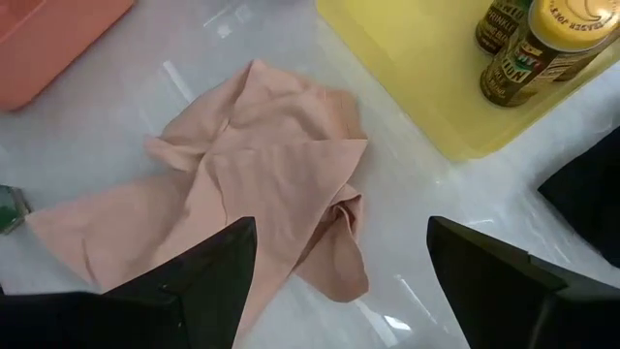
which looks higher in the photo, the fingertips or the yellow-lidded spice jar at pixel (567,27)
The yellow-lidded spice jar at pixel (567,27).
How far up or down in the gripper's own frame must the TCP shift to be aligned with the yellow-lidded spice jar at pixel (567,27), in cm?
7.4 centimeters up.
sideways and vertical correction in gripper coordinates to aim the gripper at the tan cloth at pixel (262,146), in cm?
6.0 centimeters left and 2.1 centimeters down.
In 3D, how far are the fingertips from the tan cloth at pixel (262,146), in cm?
19.5 centimeters.
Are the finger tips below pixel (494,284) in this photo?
No.
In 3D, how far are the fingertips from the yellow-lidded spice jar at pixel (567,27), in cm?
20.5 centimeters.
